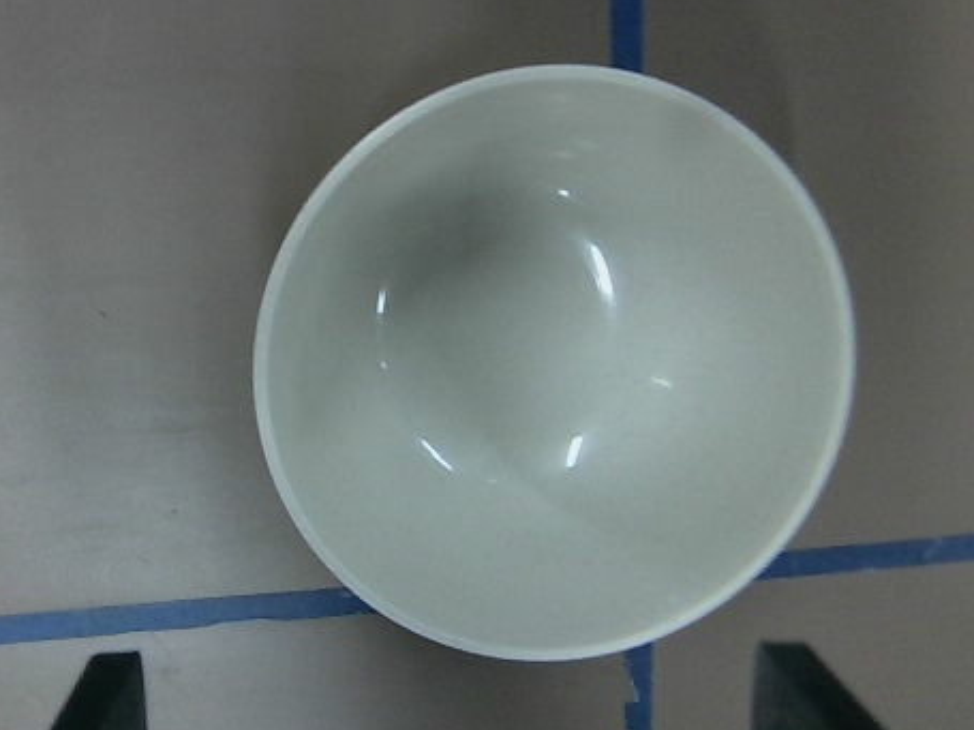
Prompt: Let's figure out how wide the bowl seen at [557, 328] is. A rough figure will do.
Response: Around 15 centimeters

